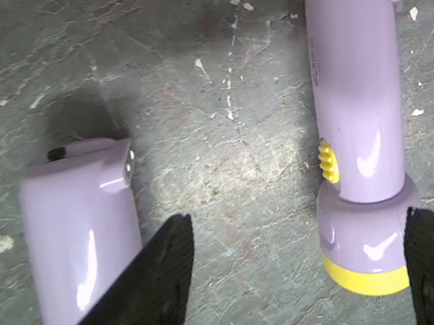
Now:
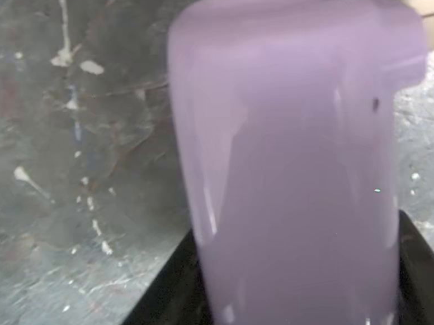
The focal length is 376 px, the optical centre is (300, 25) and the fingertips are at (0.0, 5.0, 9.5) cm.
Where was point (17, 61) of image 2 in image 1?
out of view
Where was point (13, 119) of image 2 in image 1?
[203, 31]
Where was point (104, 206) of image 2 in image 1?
[235, 87]
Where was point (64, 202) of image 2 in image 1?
[216, 83]
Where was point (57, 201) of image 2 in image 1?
[212, 81]
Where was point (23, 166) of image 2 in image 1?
[200, 58]
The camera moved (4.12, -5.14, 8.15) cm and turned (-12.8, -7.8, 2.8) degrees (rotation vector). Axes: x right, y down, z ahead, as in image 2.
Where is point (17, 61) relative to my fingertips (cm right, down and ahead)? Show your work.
Match in image 1: out of view, so can't triangulate
Estimated depth ≈ 7.6 cm
Right of the camera = (x − centre x) × depth / focal length = (17 − 300) × 7.6 / 376 = -5.7 cm
Down from the camera = (y − centre y) × depth / focal length = (61 − 25) × 7.6 / 376 = 0.7 cm
Offset = (right, down, depth) − fingertips = (-5.7, 0.7, 7.6) − (0.0, 5.0, 9.5) = (-5.7, -4.3, -1.9) cm
Between the fingers? no
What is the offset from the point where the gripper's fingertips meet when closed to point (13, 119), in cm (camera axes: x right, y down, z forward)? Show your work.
Match in image 1: (203, 31)
Lens distortion: small
Corrected for the turn = (203, 31) rotated by (12.8, 7.8, -2.8) degrees = (253, -50)
Disparity in x = 253 − 13 = 240 px
Pixels from centre = 253 − 300 = -47 px
Depth = (focal length × move right − pixels from centre × move ahead) / disparity = (376 × 4.12 − (-47) × 8.15) / 240 = (1549.12 − (-383.05)) / 240 = 1932.17 / 240 = 8.1 cm
Right of the camera = (x − centre x) × depth / focal length = (13 − 300) × 8.1 / 376 = -6.2 cm
Down from the camera = (y − centre y) × depth / focal length = (119 − 25) × 8.1 / 376 = 2.0 cm
Offset = (right, down, depth) − fingertips = (-6.2, 2.0, 8.1) − (0.0, 5.0, 9.5) = (-6.2, -3.0, -1.4) cm
Between the fingers? no
